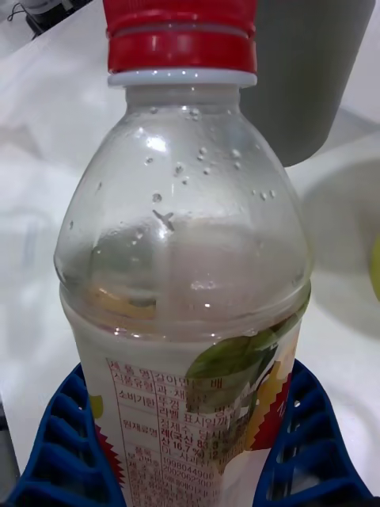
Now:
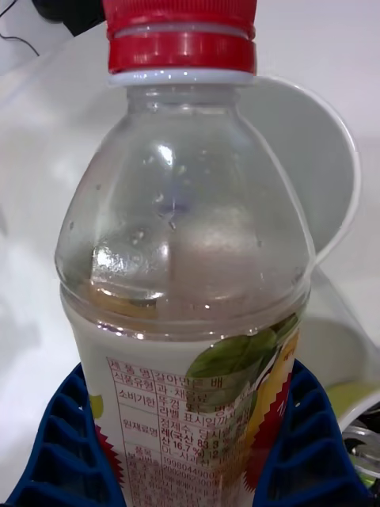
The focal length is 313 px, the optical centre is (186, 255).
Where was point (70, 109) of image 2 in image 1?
[94, 53]
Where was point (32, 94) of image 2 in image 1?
[56, 50]
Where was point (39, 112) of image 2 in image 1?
[64, 61]
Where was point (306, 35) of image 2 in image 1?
out of view
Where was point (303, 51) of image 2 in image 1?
out of view
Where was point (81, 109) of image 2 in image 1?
[103, 51]
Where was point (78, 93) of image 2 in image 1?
[99, 40]
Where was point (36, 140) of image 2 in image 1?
[63, 82]
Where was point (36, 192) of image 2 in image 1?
[67, 120]
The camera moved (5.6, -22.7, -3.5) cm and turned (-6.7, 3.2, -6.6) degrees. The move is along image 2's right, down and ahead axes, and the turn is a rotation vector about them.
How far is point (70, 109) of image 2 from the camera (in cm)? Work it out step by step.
Same point in image 1: (94, 53)
Lens distortion: too large to triangulate
Depth ≈ 61.2 cm
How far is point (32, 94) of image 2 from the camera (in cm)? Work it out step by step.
Same point in image 1: (56, 50)
Lens distortion: too large to triangulate
Depth ≈ 64.0 cm
